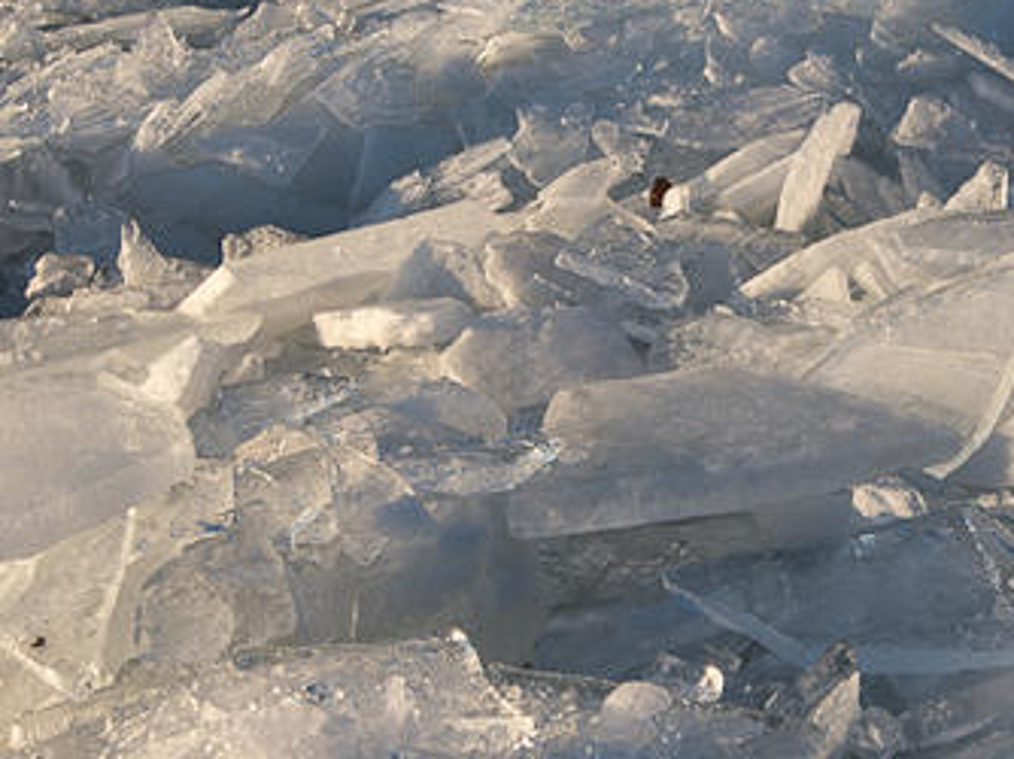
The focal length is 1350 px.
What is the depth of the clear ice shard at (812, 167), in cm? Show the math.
Endpoints: (850, 102), (779, 232)
Real size ≈ 19.4 cm
Apparent size = √((850 − 779)² + (232 − 102)²) = 148 px
Distance = focal length × real size ÷ apparent size = 1350 × 19.4 ÷ 148 = 177.0 cm
